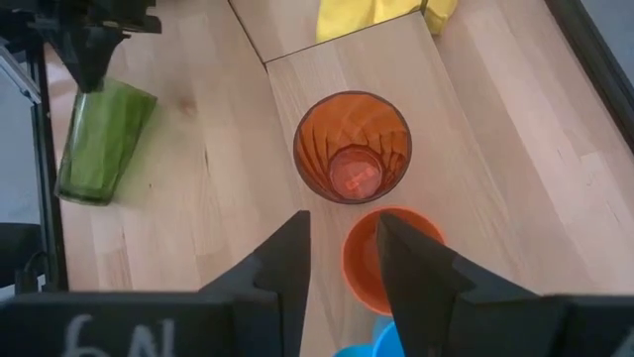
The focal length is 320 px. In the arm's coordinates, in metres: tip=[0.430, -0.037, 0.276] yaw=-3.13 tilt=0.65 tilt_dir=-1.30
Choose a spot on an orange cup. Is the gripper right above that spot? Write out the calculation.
Orange cup: pixel (353, 138)
Spot straight below the gripper: (369, 256)
Error right in the image ≈ -0.012 m
Error up in the image ≈ 0.119 m
Image right, in the arm's axes = (cos(yaw), sin(yaw)) = (cos(-3.13), sin(-3.13)) = (-1.000, -0.012)
Image up, in the arm's axes = (-sin(yaw), cos(yaw)) = (0.012, -1.000)
Move = error right × image right + error up × image up = -0.012 × (-1.000, -0.012) + 0.119 × (0.012, -1.000) = (0.013, -0.119) m
New position = tip + move = (0.430, -0.037) + (0.013, -0.119) = (0.443, -0.156) m
Length of the move = √(0.013² + (-0.119)²) = 0.120 m
Lined up (within 0.02 m)? 0.120 ≥ 0.02, so no
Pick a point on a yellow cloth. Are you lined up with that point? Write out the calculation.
Yellow cloth: pixel (342, 20)
Spot straight below the gripper: (369, 256)
Error right in the image ≈ -0.024 m
Error up in the image ≈ 0.304 m
Image right, in the arm's axes = (cos(yaw), sin(yaw)) = (cos(-3.13), sin(-3.13)) = (-1.000, -0.012)
Image up, in the arm's axes = (-sin(yaw), cos(yaw)) = (0.012, -1.000)
Move = error right × image right + error up × image up = -0.024 × (-1.000, -0.012) + 0.304 × (0.012, -1.000) = (0.028, -0.304) m
New position = tip + move = (0.430, -0.037) + (0.028, -0.304) = (0.458, -0.341) m
Length of the move = √(0.028² + (-0.304)²) = 0.305 m
Lined up (within 0.02 m)? 0.305 ≥ 0.02, so no
